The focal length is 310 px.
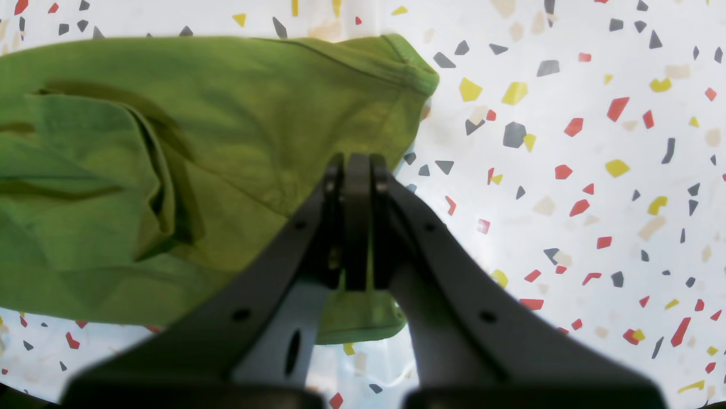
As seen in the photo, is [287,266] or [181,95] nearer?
[287,266]

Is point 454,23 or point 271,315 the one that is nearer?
point 271,315

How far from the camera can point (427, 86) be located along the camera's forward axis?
15.0 cm

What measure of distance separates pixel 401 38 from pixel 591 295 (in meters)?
0.191

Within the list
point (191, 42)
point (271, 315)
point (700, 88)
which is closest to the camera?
point (271, 315)

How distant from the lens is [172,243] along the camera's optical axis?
0.162m

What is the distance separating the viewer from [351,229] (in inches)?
3.56

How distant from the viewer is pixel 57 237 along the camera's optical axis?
15.9 centimetres

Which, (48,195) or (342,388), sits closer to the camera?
(48,195)

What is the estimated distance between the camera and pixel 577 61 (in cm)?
17.0

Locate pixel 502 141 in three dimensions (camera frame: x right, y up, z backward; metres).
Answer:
(0.080, 0.036, -0.178)

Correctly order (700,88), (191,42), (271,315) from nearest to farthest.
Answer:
(271,315) → (191,42) → (700,88)

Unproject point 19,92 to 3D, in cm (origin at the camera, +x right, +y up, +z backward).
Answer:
(-17.3, 5.7, -15.3)

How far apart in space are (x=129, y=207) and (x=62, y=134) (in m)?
0.047

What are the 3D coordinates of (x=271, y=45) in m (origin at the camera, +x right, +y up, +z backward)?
(-0.044, 0.076, -0.148)

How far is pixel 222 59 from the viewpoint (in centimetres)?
14.9

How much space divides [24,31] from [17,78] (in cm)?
4.9

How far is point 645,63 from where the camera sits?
0.169 m

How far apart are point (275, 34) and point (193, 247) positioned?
12.4 cm

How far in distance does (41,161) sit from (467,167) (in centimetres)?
22.6

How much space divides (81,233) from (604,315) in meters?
0.307

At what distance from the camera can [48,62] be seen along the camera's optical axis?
150mm

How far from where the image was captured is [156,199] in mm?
157
